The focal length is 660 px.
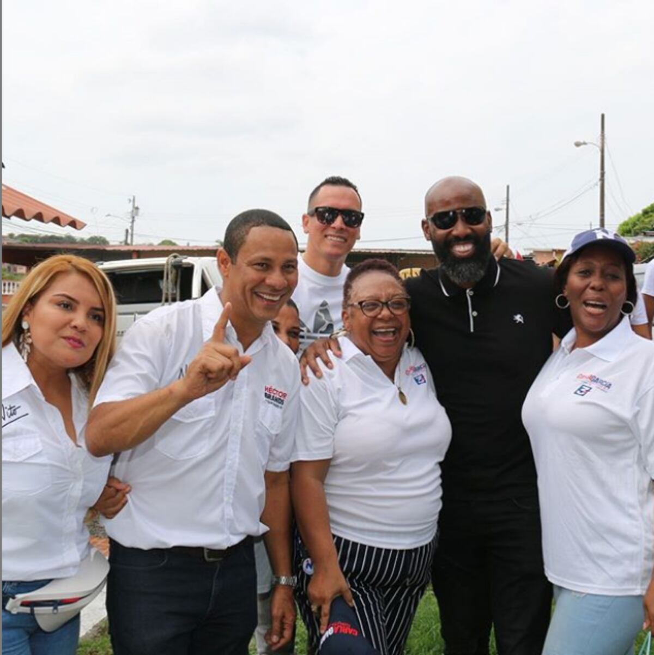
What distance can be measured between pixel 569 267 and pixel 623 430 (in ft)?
2.57

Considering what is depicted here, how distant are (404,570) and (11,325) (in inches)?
73.8

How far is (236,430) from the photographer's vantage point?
2.55 m

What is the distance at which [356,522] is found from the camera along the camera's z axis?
2.85 metres

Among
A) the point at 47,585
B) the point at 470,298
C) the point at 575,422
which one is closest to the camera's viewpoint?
the point at 47,585

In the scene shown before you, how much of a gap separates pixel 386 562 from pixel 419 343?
1.06 m

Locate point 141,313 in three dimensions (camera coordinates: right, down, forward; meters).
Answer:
(-3.27, -0.25, 11.66)

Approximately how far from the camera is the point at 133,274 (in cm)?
1252

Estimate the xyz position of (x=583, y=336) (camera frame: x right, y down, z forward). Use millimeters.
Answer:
(1123, 39, 2881)

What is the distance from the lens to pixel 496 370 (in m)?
3.11

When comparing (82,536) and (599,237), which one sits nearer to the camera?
(82,536)

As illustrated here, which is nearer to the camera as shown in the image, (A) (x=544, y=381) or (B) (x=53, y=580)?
(B) (x=53, y=580)

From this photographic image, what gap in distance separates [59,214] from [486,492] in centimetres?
710

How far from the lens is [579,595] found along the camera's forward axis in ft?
8.66

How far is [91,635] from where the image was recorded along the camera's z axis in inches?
168

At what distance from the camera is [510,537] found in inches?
119

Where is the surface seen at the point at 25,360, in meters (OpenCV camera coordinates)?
(-1.07, 0.12, 2.35)

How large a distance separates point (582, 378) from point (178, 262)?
30.9 feet

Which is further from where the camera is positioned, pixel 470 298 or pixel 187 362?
pixel 470 298

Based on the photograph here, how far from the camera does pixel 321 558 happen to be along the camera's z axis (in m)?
2.78

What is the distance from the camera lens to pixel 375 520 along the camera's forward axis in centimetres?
283

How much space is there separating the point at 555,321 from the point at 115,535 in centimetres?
217

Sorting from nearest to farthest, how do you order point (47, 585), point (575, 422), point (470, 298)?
1. point (47, 585)
2. point (575, 422)
3. point (470, 298)
